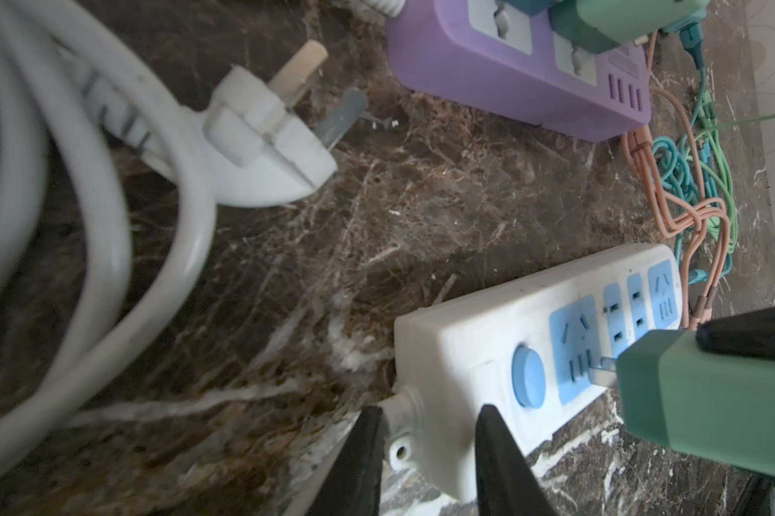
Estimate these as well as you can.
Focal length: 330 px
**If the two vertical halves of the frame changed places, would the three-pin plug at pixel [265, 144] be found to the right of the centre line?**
yes

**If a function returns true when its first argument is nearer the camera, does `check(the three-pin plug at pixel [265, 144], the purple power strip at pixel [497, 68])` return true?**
yes

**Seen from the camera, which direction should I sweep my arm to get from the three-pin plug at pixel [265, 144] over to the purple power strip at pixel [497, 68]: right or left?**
right

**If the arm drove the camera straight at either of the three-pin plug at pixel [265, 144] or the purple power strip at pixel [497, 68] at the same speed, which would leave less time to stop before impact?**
the three-pin plug

